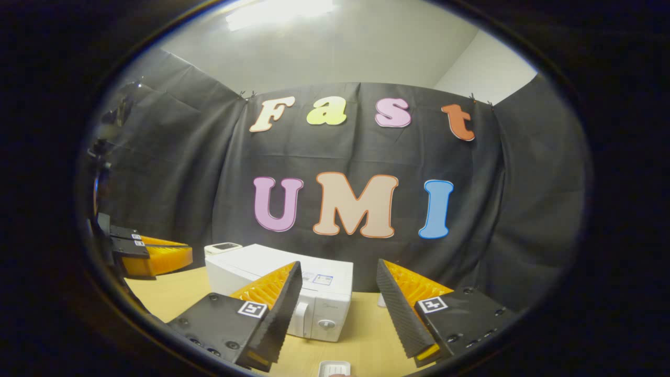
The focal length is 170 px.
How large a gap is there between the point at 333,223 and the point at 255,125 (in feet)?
2.77

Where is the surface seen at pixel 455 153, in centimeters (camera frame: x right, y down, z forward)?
(62.0, -23.1, 68.4)

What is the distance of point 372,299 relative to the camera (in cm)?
62.5

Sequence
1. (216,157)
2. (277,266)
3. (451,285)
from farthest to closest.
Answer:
(216,157), (451,285), (277,266)

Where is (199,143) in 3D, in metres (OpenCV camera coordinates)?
(-0.824, -0.339, 0.710)

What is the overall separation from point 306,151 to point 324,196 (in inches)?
10.94

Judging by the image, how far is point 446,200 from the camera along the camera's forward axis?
26.40 inches

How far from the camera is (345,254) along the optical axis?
71.7 centimetres

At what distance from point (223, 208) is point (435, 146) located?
1248 mm

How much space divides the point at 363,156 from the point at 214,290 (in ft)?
2.83

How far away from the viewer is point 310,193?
2.549 feet

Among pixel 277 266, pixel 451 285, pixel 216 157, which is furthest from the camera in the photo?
pixel 216 157

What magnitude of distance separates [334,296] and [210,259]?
37.0cm

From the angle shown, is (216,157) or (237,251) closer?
(237,251)

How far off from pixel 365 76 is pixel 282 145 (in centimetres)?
163.2

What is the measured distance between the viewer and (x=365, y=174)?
0.75m

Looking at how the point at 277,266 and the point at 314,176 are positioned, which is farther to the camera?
the point at 314,176

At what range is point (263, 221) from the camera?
2.628ft

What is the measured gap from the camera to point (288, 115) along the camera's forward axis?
34.27 inches

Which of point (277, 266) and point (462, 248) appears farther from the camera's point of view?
point (462, 248)

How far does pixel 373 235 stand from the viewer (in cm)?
70.3

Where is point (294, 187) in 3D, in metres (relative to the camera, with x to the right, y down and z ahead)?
(-0.203, -0.032, 0.797)

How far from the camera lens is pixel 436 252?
0.65 meters
